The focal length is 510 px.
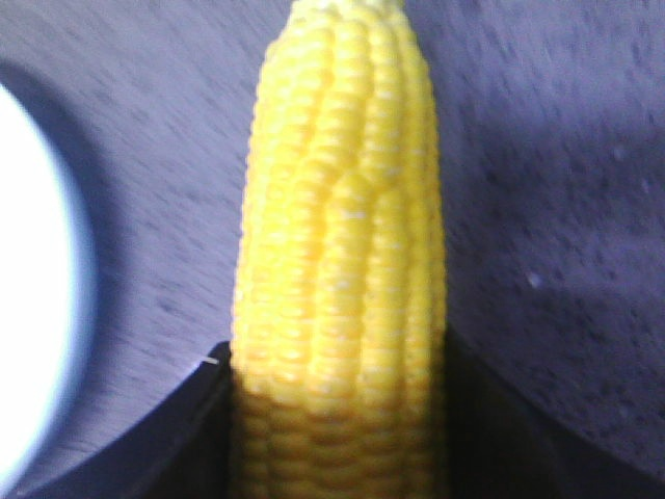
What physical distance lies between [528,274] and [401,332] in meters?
0.076

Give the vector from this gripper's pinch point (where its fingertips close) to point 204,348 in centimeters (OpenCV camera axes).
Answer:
(-4.7, 0.7, 6.2)

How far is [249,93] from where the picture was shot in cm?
18.7

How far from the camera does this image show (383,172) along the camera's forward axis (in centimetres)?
10.2

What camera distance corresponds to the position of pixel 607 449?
14.5cm

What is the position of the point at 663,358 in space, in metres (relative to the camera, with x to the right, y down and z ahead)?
(0.094, 0.034, 0.145)

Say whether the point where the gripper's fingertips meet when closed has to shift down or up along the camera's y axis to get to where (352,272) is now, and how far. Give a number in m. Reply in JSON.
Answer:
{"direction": "up", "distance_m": 0.025}

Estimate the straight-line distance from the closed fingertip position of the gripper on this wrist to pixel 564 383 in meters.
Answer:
0.074

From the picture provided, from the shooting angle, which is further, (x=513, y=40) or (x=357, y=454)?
(x=513, y=40)

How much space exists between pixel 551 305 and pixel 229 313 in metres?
0.104

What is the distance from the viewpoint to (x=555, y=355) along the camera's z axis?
0.497 ft

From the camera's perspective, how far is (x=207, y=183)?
18.7cm

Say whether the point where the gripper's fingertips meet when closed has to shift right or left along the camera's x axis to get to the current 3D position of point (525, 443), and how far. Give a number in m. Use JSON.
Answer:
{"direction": "right", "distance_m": 0.025}

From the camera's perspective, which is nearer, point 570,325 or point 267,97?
point 267,97

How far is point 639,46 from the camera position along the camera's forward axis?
6.17 inches

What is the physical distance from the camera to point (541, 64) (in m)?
0.163

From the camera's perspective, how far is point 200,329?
0.180 metres

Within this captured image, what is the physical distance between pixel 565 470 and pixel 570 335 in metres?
0.095

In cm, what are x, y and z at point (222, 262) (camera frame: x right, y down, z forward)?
(-3.8, 0.9, 18.1)

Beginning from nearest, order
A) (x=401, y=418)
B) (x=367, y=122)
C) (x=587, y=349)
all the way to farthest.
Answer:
(x=401, y=418) < (x=367, y=122) < (x=587, y=349)

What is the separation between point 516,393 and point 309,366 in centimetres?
3.6

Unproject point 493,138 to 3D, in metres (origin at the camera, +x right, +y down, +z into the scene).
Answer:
(0.052, -0.031, 0.164)

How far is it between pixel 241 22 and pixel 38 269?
119 mm

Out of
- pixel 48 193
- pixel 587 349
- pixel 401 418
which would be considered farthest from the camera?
pixel 48 193

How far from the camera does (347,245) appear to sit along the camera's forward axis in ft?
0.317

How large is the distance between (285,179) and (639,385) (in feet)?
0.387

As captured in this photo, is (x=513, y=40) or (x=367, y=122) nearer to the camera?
(x=367, y=122)
